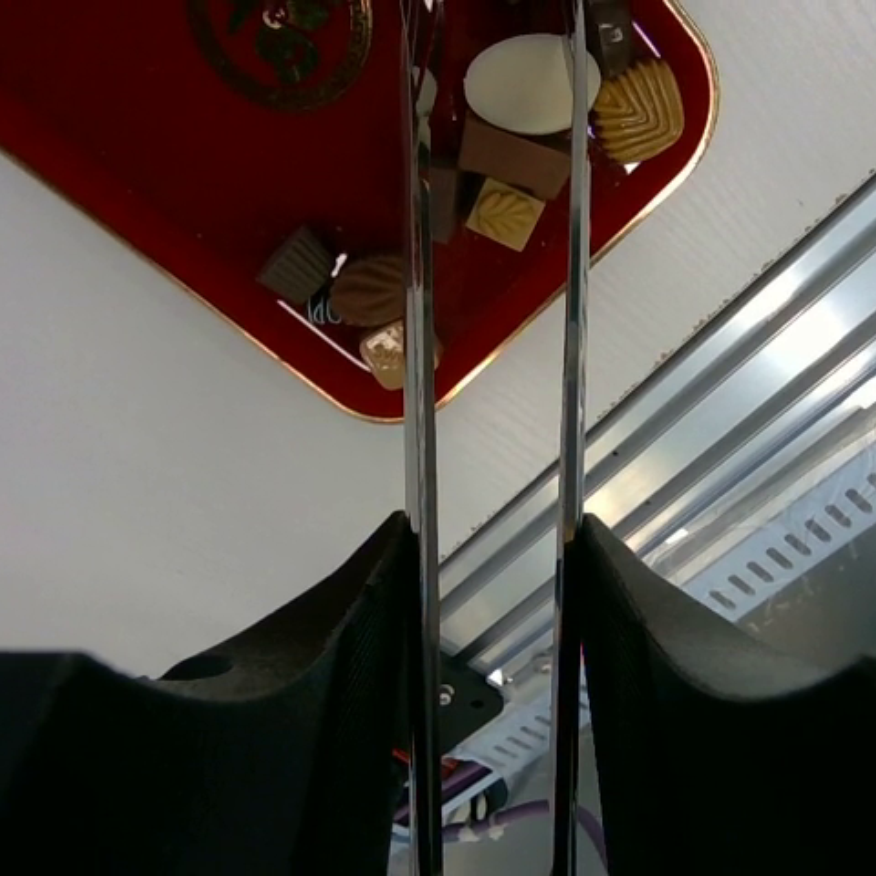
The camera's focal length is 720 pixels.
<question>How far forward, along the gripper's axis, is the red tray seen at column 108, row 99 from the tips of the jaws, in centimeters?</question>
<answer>14.5</answer>
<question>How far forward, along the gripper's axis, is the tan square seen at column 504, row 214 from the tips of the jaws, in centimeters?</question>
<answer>12.1</answer>
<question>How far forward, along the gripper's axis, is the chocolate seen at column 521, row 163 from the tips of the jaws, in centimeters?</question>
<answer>12.5</answer>
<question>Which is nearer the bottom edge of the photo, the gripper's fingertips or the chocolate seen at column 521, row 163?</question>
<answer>the gripper's fingertips</answer>
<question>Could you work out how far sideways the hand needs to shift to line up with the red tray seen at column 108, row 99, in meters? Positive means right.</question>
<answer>-0.122</answer>
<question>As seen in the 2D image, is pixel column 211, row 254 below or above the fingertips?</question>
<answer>above</answer>
